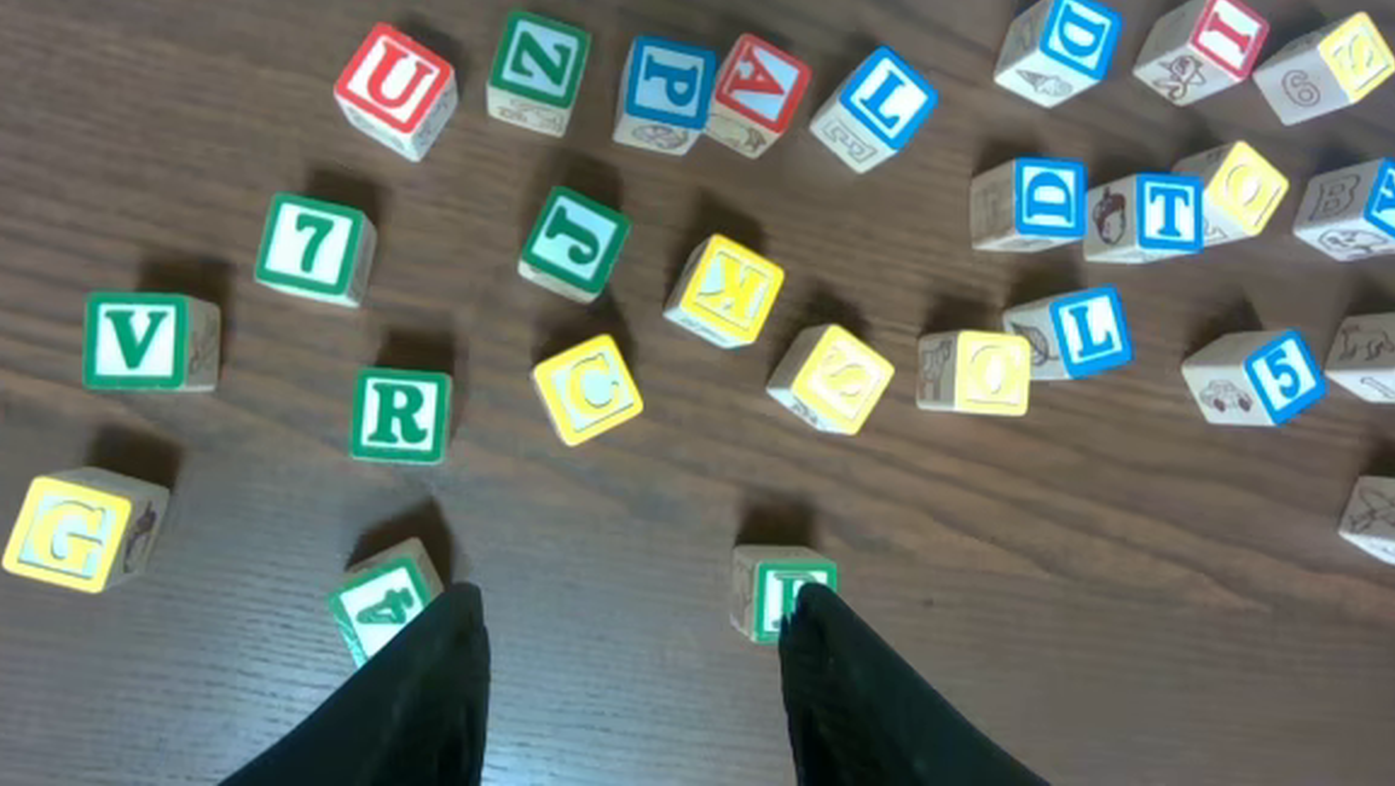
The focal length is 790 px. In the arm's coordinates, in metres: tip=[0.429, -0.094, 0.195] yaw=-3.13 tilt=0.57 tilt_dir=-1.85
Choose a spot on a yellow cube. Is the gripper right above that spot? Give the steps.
Yellow cube: pixel (588, 395)
Where the gripper would land: (527, 485)
Offset right in the image ≈ 0.018 m
Offset up in the image ≈ 0.033 m
Image right, in the arm's axes = (cos(yaw), sin(yaw)) = (cos(-3.13), sin(-3.13)) = (-1.000, -0.012)
Image up, in the arm's axes = (-sin(yaw), cos(yaw)) = (0.012, -1.000)
Move = offset right · image right + offset up · image up = 0.018 · (-1.000, -0.012) + 0.033 · (0.012, -1.000) = (-0.018, -0.033) m
Target = tip + move = (0.429, -0.094) + (-0.018, -0.033) = (0.411, -0.127) m
Distance to move = √((-0.018)² + (-0.033)²) = 0.038 m
Lined up (within 0.02 m)? 0.038 ≥ 0.02, so no
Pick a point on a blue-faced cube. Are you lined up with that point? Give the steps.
Blue-faced cube: pixel (1062, 39)
Where the gripper would land: (527, 485)
Offset right in the image ≈ 0.201 m
Offset up in the image ≈ 0.174 m
Image right, in the arm's axes = (cos(yaw), sin(yaw)) = (cos(-3.13), sin(-3.13)) = (-1.000, -0.012)
Image up, in the arm's axes = (-sin(yaw), cos(yaw)) = (0.012, -1.000)
Move = offset right · image right + offset up · image up = 0.201 · (-1.000, -0.012) + 0.174 · (0.012, -1.000) = (-0.199, -0.176) m
Target = tip + move = (0.429, -0.094) + (-0.199, -0.176) = (0.230, -0.270) m
Distance to move = √((-0.199)² + (-0.176)²) = 0.266 m
Lined up (within 0.02 m)? 0.266 ≥ 0.02, so no
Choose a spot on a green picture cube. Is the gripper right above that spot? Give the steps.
Green picture cube: pixel (579, 238)
Where the gripper would land: (527, 485)
Offset right in the image ≈ 0.014 m
Offset up in the image ≈ 0.087 m
Image right, in the arm's axes = (cos(yaw), sin(yaw)) = (cos(-3.13), sin(-3.13)) = (-1.000, -0.012)
Image up, in the arm's axes = (-sin(yaw), cos(yaw)) = (0.012, -1.000)
Move = offset right · image right + offset up · image up = 0.014 · (-1.000, -0.012) + 0.087 · (0.012, -1.000) = (-0.013, -0.087) m
Target = tip + move = (0.429, -0.094) + (-0.013, -0.087) = (0.416, -0.181) m
Distance to move = √((-0.013)² + (-0.087)²) = 0.088 m
Lined up (within 0.02 m)? 0.088 ≥ 0.02, so no
